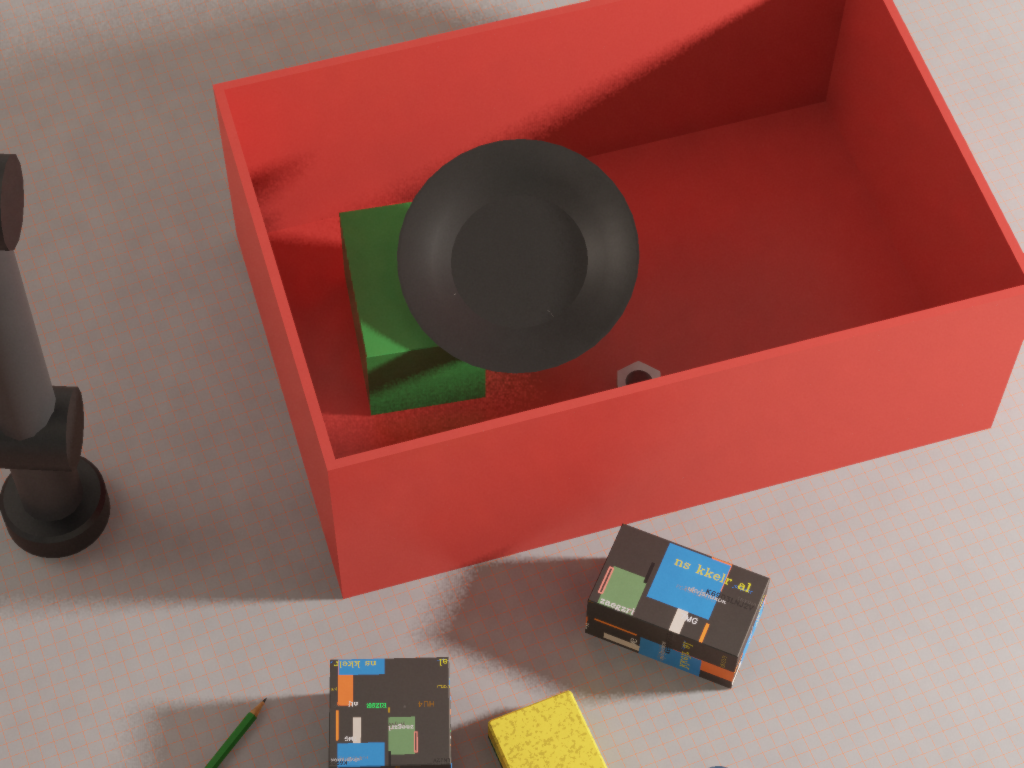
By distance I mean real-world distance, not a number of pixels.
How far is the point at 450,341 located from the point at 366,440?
0.444ft

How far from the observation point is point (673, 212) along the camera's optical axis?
2137mm

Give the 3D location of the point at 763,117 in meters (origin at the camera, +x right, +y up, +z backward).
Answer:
(0.246, 0.261, -2.200)

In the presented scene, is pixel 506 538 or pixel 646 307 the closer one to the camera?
pixel 506 538

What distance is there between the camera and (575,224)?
6.439 feet

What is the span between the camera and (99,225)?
2.127 metres

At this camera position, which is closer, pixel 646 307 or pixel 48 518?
pixel 48 518

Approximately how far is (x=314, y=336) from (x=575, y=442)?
0.350 m

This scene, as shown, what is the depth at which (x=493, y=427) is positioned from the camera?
1755 millimetres

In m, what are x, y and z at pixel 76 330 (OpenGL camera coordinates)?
(-0.400, 0.049, -2.063)

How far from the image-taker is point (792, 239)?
2122mm

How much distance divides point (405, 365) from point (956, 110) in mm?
641

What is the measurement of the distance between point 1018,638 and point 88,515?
0.799 metres

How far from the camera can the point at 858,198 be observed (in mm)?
2148

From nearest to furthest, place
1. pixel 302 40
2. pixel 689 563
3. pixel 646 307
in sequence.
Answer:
1. pixel 689 563
2. pixel 646 307
3. pixel 302 40

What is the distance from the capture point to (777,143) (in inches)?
85.93

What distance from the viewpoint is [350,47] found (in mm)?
2246
